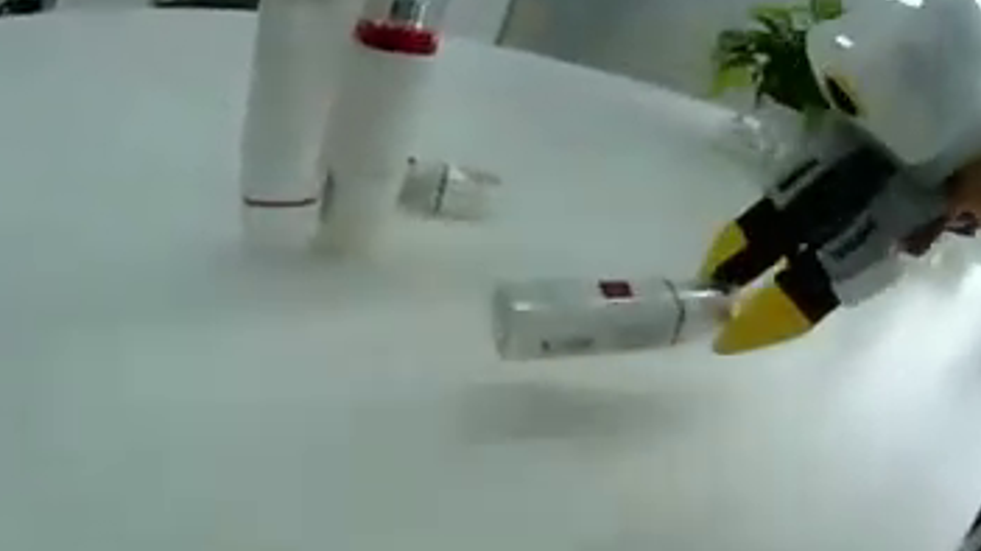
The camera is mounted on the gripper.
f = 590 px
Prompt: Test: the bottle near 543,320 width greater than 5 centimetres?
[a] Yes
[b] No
Response: [b]

Prompt: Checking: how far is the bottle near 543,320 from my camera right now?
[a] 103.8 centimetres
[b] 50.5 centimetres
[c] 24.6 centimetres
Response: [c]

